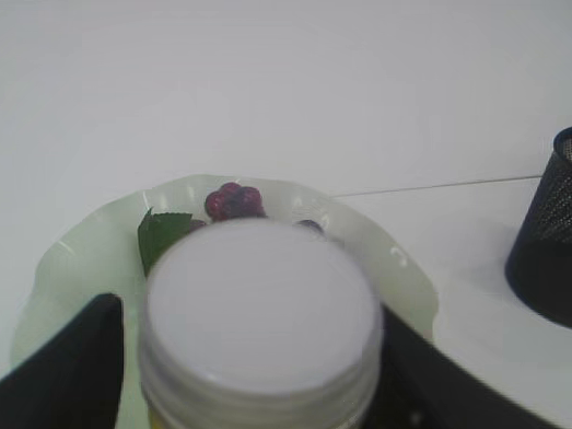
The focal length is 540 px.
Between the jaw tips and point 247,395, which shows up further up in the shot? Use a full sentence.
The jaw tips are further up in the shot.
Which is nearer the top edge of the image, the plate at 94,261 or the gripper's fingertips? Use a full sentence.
The plate at 94,261 is nearer the top of the image than the gripper's fingertips.
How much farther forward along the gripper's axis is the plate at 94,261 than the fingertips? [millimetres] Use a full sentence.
The forward offset of the plate at 94,261 from the gripper's fingertips along the gripper's axis is 192 millimetres.
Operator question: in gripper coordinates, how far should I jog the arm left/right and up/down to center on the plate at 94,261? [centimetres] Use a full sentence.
In the tool frame, pointing the fingers straight at the plate at 94,261 calls for a shift of 8.2 centimetres left and 8.7 centimetres down.
